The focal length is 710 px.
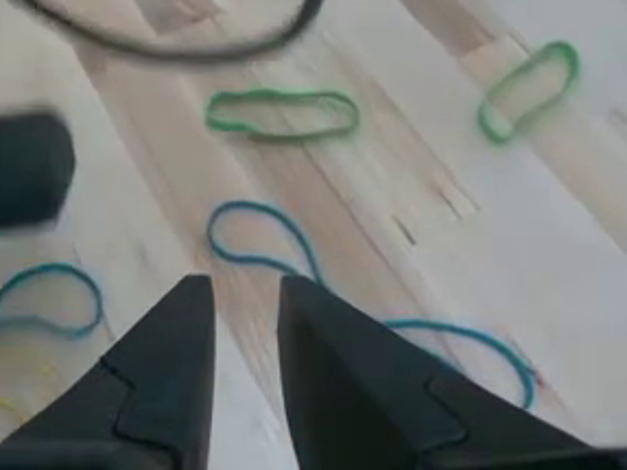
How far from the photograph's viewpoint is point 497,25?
1.318 feet

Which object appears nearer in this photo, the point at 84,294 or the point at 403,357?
the point at 403,357

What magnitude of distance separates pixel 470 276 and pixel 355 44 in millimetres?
137

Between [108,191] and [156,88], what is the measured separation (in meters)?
0.064

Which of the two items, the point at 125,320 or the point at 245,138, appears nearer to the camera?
the point at 125,320

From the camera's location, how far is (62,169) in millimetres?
215

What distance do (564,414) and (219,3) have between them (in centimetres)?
25.9

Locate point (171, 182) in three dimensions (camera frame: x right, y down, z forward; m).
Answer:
(-0.067, -0.025, 0.329)

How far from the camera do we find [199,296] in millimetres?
97

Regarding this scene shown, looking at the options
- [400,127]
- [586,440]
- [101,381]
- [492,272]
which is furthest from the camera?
[400,127]

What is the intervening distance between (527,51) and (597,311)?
0.144 metres

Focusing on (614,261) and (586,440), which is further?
(614,261)

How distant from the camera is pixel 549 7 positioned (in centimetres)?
41.3

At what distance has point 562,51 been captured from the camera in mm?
399

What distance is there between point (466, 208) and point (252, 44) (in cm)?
13.7

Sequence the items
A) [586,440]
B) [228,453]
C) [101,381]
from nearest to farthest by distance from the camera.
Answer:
[101,381], [228,453], [586,440]

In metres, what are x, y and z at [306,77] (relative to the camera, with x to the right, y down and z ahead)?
(-0.004, -0.081, 0.368)

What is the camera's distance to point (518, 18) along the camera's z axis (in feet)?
1.333

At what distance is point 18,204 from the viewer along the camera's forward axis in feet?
0.659

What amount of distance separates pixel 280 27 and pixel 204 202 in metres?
0.116

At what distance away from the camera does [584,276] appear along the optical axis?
0.340 m

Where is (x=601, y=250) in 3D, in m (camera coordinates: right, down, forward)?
(0.126, 0.006, 0.348)

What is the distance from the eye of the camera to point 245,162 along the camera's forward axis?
0.339 meters
